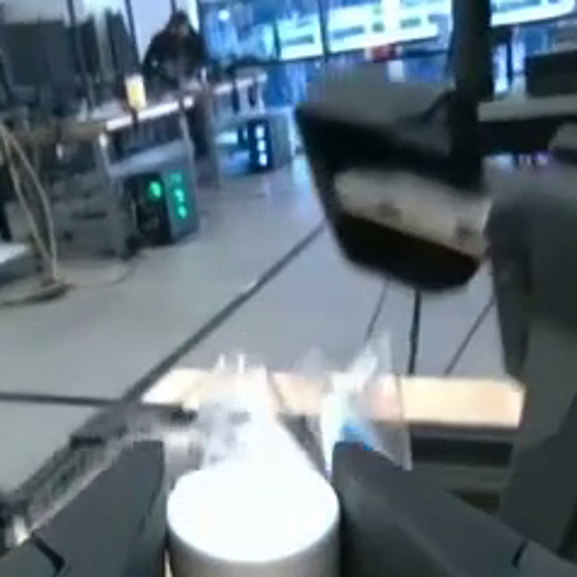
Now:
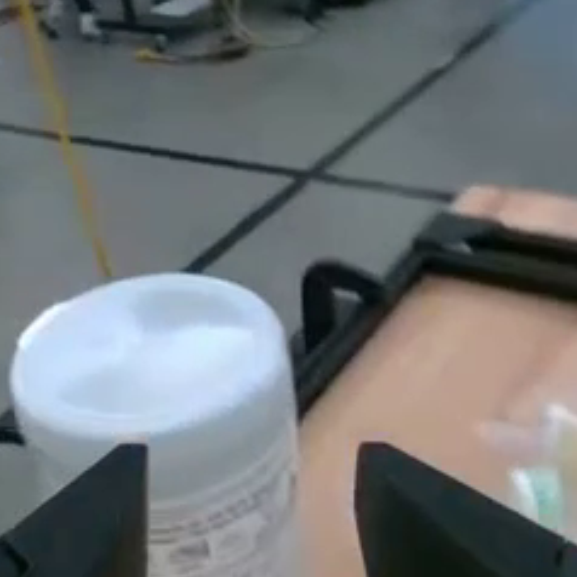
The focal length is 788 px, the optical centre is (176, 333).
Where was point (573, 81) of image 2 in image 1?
[366, 294]
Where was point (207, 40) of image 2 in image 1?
[27, 284]
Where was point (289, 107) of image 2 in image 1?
[104, 340]
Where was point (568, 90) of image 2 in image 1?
[362, 302]
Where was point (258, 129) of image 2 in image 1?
[72, 363]
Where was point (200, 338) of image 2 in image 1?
out of view
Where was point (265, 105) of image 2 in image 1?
[80, 339]
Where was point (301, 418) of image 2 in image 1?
out of view
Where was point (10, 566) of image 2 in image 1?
on the gripper
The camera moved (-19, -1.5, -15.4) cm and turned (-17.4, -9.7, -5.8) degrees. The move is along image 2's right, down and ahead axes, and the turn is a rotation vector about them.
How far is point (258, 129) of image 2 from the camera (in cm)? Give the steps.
In image 1: (72, 363)
Lens distortion: small
Without the rotation = (72, 363) rotated by (17.4, 9.7, 5.8) degrees = (215, 115)
Shift in x = 215 - 258 = -43 px
Pixels from centre = 215 - 176 = 39 px
Depth = (focal length × move right - pixels from centre × move ahead) / shift = (788 × (-19) - 39 × (-15.4)) / (-43) = (-14972 - (-600.6)) / (-43) = -14371.4 / (-43) = 334.2 cm
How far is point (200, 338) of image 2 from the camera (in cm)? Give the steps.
In image 1: out of view, so can't triangulate
Estimated depth ≈ 29.5 cm
